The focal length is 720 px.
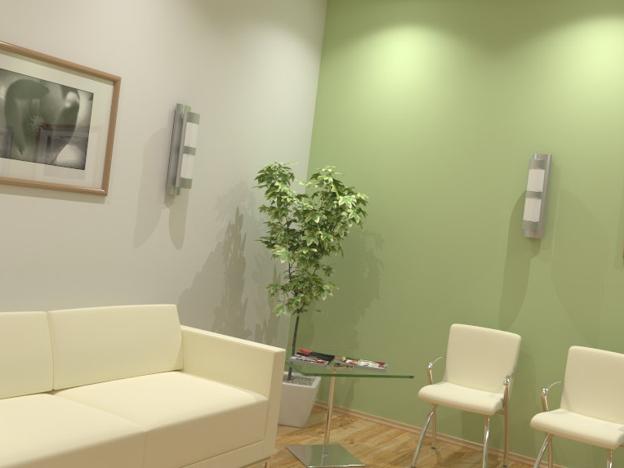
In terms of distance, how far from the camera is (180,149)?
15.0ft

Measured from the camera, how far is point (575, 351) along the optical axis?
4.62m

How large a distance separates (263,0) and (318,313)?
8.07 feet

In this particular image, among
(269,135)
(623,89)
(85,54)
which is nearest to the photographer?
(85,54)

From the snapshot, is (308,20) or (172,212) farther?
(308,20)

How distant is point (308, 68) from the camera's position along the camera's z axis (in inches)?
230

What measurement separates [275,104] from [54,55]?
201cm

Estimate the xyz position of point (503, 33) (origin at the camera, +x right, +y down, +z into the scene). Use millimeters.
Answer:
(1380, -1448, 5157)

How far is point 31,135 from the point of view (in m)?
3.78

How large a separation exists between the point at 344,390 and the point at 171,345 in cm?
190

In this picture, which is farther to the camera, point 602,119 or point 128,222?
point 602,119

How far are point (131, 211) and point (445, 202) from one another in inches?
89.8

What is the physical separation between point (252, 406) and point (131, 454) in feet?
2.80

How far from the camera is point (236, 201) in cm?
526

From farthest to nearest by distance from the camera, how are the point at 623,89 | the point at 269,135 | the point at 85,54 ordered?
the point at 269,135
the point at 623,89
the point at 85,54

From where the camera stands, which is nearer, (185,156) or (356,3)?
(185,156)

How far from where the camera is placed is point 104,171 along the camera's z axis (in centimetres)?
420

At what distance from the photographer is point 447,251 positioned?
17.4ft

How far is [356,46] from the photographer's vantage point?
229 inches

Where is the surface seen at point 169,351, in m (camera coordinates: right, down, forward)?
(-0.83, 0.68, 4.25)

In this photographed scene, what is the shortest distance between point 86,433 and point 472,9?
3973 millimetres

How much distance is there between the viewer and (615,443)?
3.91m

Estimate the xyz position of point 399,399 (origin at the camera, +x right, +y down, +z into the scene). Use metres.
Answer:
(0.66, 1.25, 5.47)
